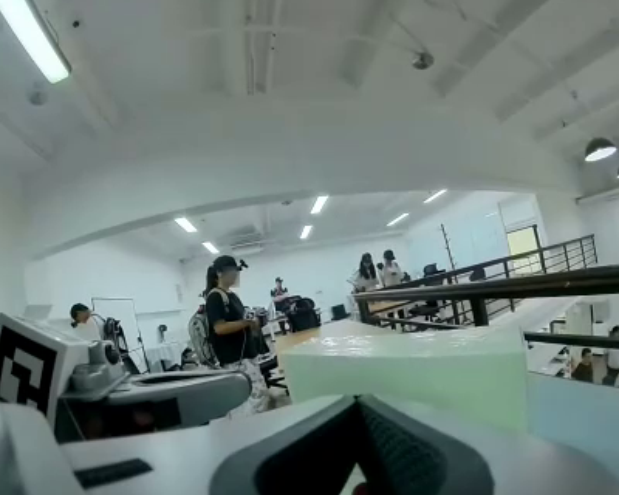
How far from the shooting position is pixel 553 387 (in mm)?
318

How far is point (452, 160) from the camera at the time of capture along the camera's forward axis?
9.774 feet

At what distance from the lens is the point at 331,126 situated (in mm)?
2652

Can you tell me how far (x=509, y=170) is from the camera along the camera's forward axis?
10.593 feet

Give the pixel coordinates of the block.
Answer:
[406, 365]

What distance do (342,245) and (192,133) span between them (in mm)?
4766

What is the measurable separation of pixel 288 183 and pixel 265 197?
0.897ft

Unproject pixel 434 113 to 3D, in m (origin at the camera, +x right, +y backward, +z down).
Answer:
(1.813, -3.074, -2.152)

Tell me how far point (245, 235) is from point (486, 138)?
581.9 centimetres

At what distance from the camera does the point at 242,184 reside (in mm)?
2329

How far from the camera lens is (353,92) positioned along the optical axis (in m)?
2.809

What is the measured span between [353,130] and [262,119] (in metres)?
1.061

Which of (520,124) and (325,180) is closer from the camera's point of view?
(325,180)

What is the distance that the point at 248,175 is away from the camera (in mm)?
2357

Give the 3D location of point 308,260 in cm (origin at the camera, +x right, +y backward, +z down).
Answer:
(-2.7, -631.2, 35.0)

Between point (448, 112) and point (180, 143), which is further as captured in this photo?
point (448, 112)

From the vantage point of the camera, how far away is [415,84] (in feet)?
9.286
